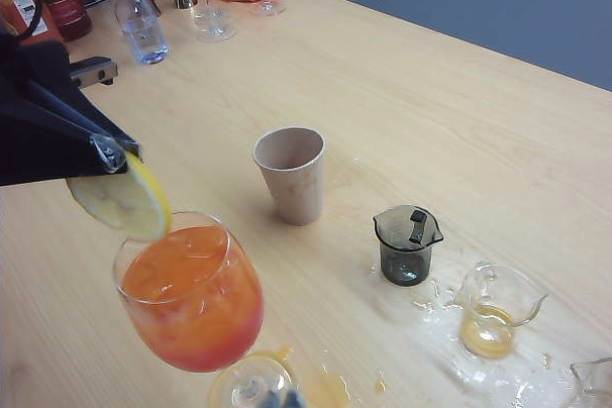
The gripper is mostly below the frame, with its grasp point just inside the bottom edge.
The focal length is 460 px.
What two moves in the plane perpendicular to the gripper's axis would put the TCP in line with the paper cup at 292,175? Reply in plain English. The sideways and vertical offset from the gripper's axis to the paper cup at 292,175 is 3.2 cm to the left and 12.1 cm down.
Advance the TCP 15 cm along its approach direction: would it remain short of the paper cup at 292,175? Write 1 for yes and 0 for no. 1
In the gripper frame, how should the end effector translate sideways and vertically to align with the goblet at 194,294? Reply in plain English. Aligning the claw with the goblet at 194,294 in the gripper's own frame takes 6.4 cm to the left and 7.9 cm down.
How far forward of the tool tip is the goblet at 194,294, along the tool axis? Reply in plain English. Moving straight along its axis, the tool tip reaches the level of the goblet at 194,294 after 12.4 cm.
